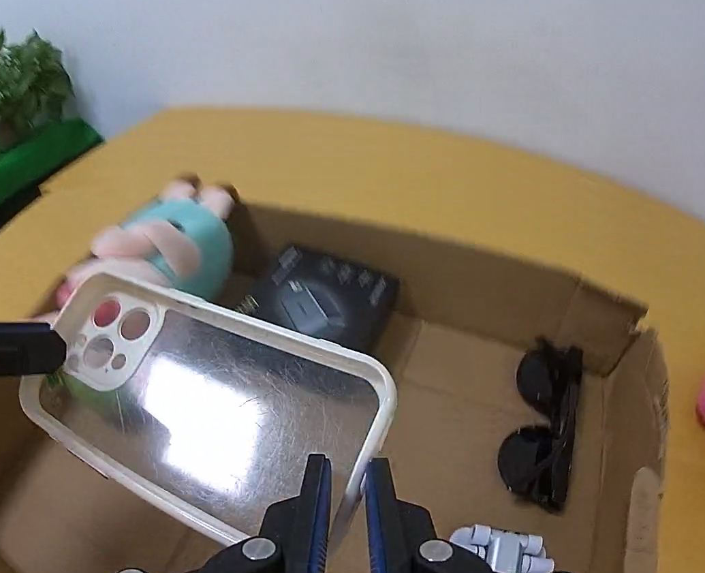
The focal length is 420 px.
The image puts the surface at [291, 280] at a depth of 318 millimeters.
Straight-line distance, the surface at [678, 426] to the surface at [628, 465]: 128 millimeters.
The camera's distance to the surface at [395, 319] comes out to 354 millimeters.
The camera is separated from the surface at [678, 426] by 277 millimeters.
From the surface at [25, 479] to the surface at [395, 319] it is 336 millimeters.
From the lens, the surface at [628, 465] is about 214 millimeters away.
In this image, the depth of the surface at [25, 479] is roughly 221 millimeters.
